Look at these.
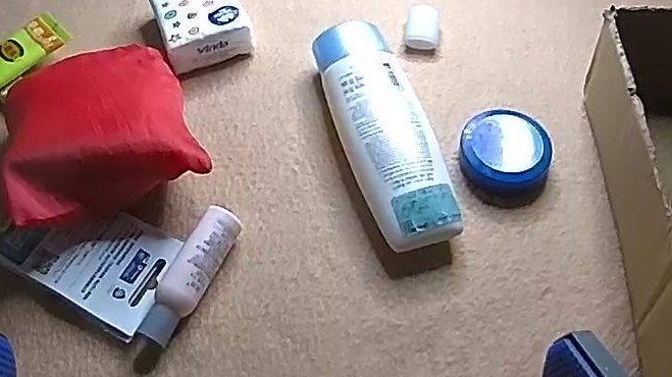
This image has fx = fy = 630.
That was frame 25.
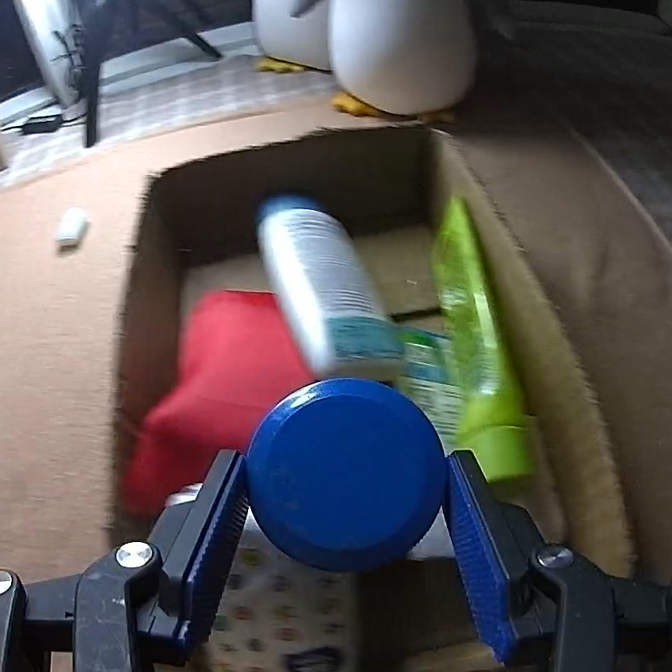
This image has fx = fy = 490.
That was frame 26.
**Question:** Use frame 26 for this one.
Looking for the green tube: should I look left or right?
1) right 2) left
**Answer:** 1

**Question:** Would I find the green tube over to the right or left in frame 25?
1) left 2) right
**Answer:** 1

